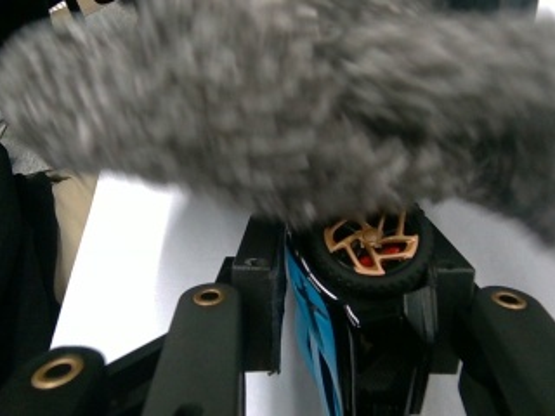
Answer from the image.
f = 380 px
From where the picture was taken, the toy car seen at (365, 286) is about 6.7cm away.
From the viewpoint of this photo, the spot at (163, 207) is 15.6cm away.
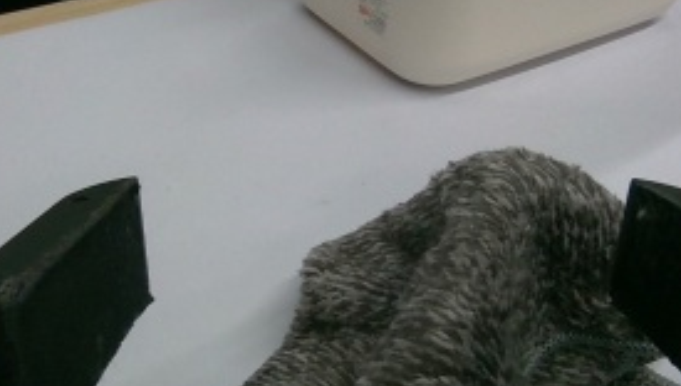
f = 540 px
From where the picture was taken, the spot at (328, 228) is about 23.0cm away.
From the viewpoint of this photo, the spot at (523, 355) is 15.4cm away.
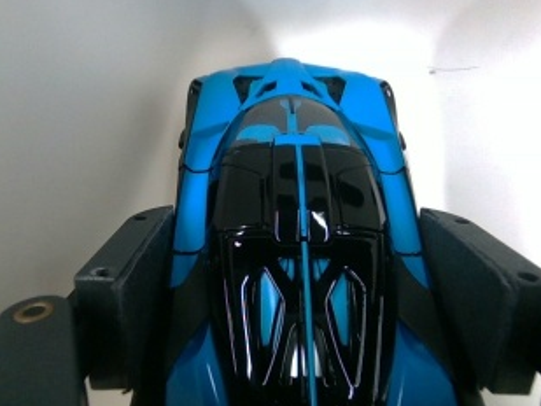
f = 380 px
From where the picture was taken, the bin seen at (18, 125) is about 19.2cm away.
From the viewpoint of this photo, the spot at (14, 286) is 18.6cm away.
